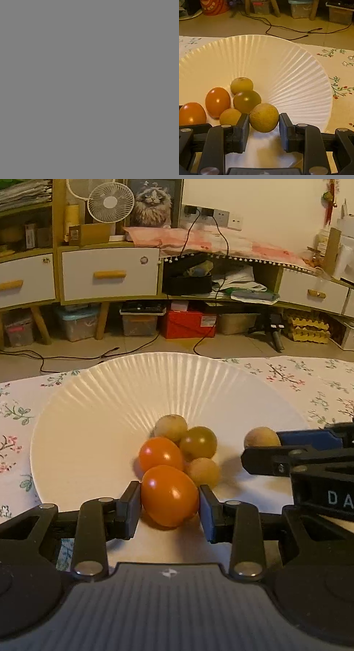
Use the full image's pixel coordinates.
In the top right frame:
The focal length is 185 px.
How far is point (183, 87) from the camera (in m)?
0.229
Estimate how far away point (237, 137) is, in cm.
9.6
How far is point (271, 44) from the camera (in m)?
0.255
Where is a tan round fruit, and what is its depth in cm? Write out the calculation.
Position in the image: (264, 118)
Endpoints: (260, 132), (267, 103)
Size in the image = sqrt((267 - 260)^2 + (132 - 103)^2) = 30 px
Actual size ≈ 2.4 cm
Depth = focal length * actual size / size in the image = 185 * 2.4 / 30 = 14.8 cm
